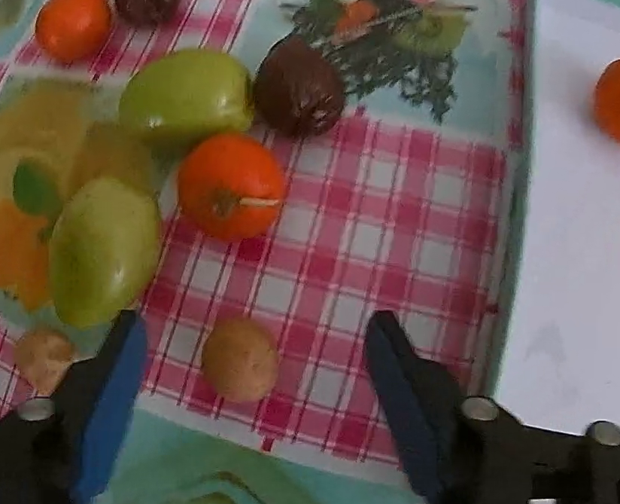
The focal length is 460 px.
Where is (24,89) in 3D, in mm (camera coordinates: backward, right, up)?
(-189, -142, 79)

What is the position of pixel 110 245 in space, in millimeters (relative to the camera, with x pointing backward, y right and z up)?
(-133, -61, 1)

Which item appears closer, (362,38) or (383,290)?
(383,290)

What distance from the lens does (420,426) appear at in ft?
0.266

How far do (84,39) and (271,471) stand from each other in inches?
7.63

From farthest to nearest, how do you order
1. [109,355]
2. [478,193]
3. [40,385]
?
[478,193] → [40,385] → [109,355]

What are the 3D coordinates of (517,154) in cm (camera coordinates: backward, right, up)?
(-16.9, 8.4, 3.7)

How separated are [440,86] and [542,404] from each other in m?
0.130

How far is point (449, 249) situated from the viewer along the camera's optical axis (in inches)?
6.37

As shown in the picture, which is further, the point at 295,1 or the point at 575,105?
the point at 295,1

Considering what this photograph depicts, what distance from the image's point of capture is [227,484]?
0.144 m

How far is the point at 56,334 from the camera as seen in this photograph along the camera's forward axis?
0.145 metres

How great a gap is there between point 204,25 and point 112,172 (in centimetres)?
8.2

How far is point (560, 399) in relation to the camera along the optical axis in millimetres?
143

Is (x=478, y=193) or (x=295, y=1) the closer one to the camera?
(x=478, y=193)

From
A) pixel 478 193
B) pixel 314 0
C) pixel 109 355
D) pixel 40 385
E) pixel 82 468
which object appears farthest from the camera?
pixel 314 0

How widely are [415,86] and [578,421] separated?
5.75 inches

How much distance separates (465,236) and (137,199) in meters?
0.115

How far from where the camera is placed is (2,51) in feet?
0.646

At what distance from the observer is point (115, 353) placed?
91 mm

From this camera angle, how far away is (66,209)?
0.138 metres

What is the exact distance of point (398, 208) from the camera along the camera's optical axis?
16.6 cm

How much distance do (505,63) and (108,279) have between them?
18.1 centimetres
